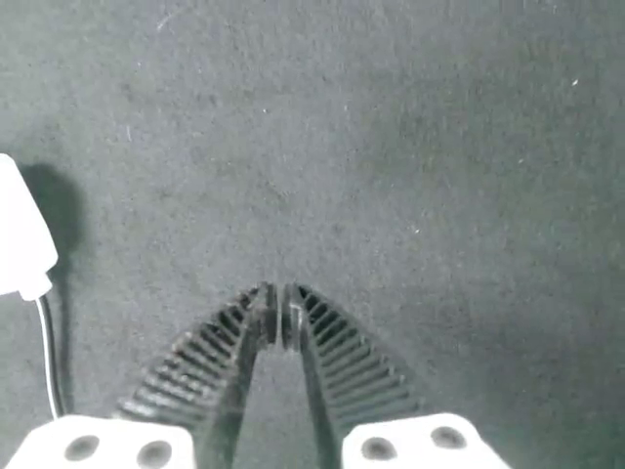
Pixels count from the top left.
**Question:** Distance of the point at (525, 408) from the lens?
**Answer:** About 182 mm

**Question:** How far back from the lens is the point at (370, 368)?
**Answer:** About 95 mm

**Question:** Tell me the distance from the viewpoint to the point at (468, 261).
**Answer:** About 176 mm

